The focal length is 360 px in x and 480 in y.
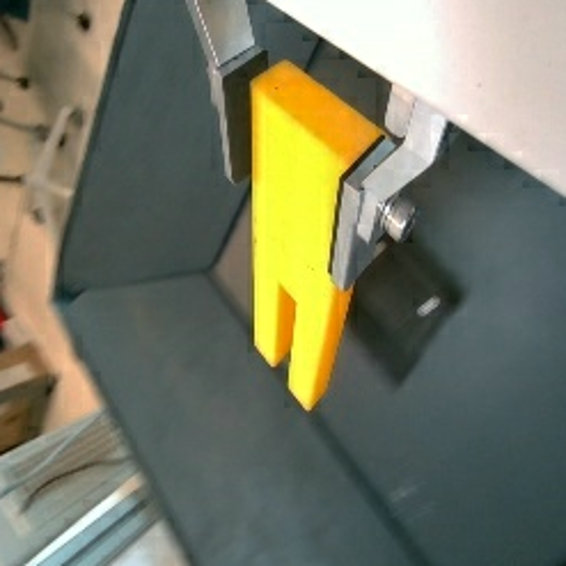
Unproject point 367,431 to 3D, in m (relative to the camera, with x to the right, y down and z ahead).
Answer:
(0.110, 0.146, 0.468)

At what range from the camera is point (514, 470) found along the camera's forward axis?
0.388 m

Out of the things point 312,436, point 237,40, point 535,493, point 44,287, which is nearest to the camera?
point 237,40

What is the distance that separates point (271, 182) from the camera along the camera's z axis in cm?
14.7

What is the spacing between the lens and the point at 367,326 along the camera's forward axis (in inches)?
17.06

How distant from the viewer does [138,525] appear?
0.485 m

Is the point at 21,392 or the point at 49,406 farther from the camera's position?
the point at 49,406

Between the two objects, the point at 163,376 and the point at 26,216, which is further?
the point at 26,216

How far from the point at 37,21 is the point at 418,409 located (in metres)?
2.523

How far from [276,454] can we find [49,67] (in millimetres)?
2271

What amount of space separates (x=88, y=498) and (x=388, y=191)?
4.244ft

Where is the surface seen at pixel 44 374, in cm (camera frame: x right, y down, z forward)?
(-152.4, 44.0, 224.5)

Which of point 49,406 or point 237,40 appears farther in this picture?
point 49,406

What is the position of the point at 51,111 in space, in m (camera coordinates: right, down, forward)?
(-1.326, -0.739, 2.002)

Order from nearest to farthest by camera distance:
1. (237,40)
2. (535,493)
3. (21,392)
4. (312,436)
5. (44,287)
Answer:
(237,40) → (535,493) → (312,436) → (21,392) → (44,287)

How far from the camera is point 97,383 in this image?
0.508m

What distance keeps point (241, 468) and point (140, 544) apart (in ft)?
0.567

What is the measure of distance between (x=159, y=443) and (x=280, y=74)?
44.9 centimetres

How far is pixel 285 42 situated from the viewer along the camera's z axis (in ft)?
1.449

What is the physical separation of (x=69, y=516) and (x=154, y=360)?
2.612 ft

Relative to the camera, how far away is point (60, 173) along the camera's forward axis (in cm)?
200.4

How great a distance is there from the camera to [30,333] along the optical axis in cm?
242.8

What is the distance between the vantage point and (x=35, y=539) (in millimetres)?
945
